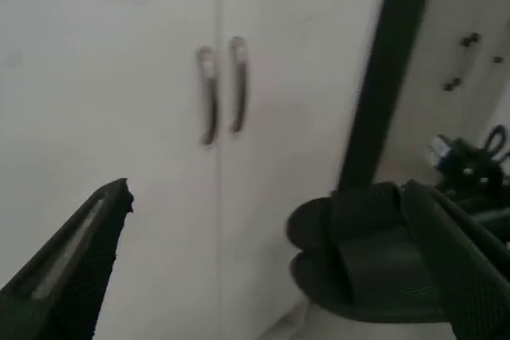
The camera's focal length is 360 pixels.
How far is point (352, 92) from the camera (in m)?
0.393
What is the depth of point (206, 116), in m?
0.261
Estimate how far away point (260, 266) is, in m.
0.417
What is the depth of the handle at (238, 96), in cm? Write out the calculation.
True span ≈ 6.8 cm
Opposite edges: (238, 37), (238, 131)
Apparent span = 131 − 37 = 94 px
Depth = focal length × true span ÷ apparent span = 360 × 6.8 ÷ 94 = 26.0 cm
